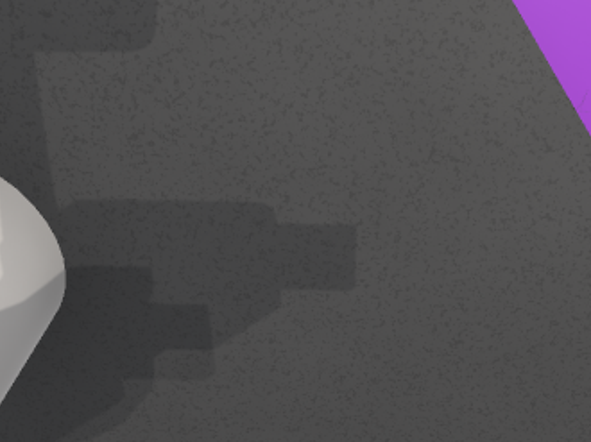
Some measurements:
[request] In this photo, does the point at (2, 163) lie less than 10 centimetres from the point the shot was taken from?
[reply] No.
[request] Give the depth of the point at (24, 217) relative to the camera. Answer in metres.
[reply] About 0.262 metres.
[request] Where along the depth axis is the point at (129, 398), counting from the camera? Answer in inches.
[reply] The depth is 12.2 inches.
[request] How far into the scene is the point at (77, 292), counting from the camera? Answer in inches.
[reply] 11.3 inches from the camera.
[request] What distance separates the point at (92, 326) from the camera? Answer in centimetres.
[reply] I'd say 29.4 centimetres.
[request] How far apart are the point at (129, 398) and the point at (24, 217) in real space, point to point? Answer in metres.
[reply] About 0.090 metres, straight-line.
